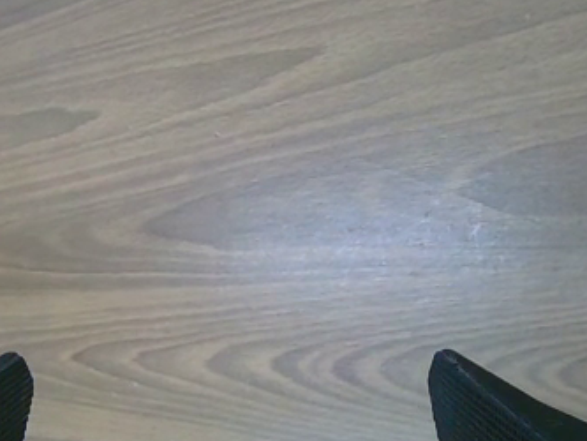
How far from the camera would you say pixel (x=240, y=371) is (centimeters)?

30.7

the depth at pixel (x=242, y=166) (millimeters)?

318

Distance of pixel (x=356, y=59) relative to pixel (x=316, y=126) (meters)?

0.032

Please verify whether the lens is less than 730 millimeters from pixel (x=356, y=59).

Yes

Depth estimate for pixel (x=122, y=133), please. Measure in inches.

14.1

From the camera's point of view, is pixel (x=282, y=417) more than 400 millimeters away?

No

